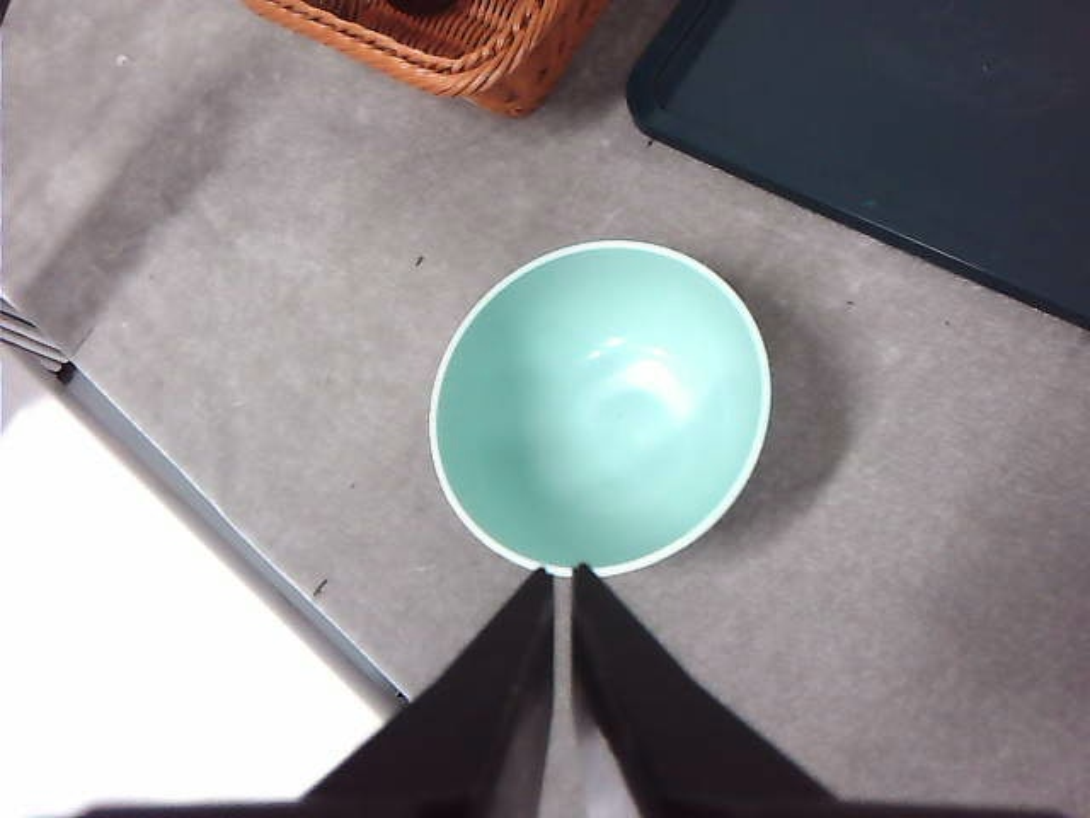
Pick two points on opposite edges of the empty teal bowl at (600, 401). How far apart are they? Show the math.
Real size ≈ 11.8 cm
Edges: (433, 392), (767, 421)
Size in pixels = √((767 - 433)² + (421 - 392)²) = 335 px
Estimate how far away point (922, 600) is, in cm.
25.9
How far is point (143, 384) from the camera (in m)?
0.410
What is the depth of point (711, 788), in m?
0.067
